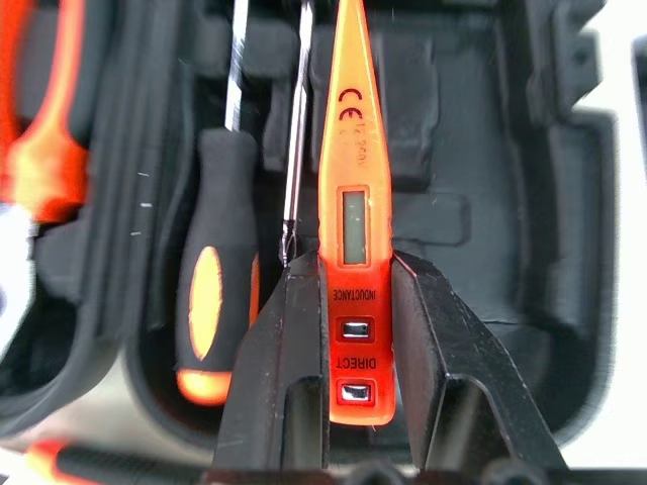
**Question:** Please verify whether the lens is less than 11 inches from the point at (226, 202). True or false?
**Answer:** True.

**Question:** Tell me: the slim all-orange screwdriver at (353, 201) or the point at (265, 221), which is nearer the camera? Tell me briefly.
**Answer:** It's the slim all-orange screwdriver at (353, 201).

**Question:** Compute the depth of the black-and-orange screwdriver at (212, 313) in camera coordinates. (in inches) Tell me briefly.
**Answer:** Its depth is about 4.5 inches.

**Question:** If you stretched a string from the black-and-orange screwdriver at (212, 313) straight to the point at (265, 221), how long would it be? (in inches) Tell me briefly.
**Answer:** approx 1.3 inches

